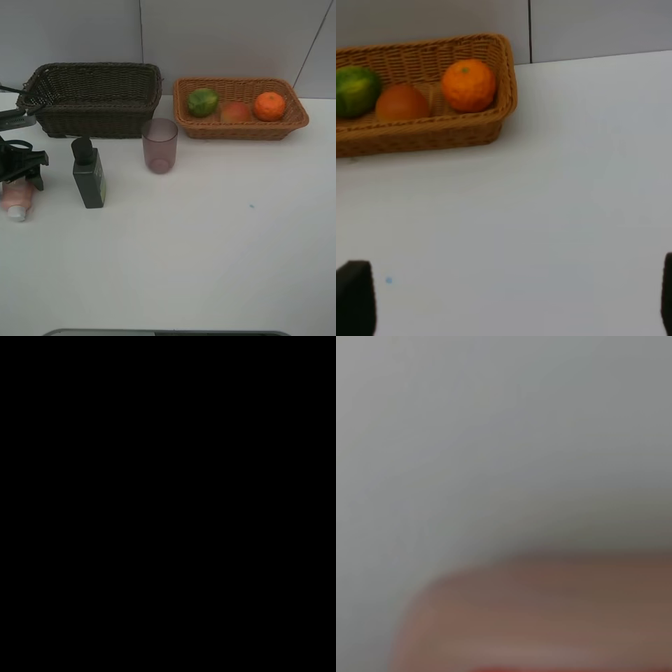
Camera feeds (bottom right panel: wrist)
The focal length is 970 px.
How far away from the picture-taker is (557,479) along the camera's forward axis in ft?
0.38

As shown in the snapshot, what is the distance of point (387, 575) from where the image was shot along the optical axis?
0.12 metres

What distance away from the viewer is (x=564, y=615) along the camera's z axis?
9.0cm

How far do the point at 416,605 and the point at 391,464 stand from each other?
0.02 meters

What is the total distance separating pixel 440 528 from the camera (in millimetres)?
115

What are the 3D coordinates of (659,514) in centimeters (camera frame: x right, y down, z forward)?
(1.8, 0.1, 11.4)

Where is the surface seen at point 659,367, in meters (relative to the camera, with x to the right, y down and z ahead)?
(0.018, -0.016, 0.112)

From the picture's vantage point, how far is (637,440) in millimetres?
113

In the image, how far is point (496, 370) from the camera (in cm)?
11.3

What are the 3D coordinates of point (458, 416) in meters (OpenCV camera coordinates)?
(-0.005, -0.010, 0.114)

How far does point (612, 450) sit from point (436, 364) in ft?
0.07

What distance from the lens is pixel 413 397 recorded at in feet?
0.37

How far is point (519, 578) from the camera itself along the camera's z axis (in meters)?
0.10

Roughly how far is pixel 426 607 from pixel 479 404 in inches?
1.05

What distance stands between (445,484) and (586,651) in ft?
0.11

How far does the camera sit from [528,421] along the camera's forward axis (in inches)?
4.47
